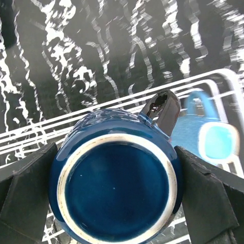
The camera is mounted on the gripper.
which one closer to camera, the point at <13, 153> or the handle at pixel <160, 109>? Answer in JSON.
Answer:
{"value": "handle at pixel <160, 109>"}
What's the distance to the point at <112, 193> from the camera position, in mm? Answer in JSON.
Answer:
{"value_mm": 115}
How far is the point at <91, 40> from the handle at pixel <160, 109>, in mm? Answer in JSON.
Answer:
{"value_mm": 267}
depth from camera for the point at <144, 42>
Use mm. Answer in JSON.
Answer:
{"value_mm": 366}
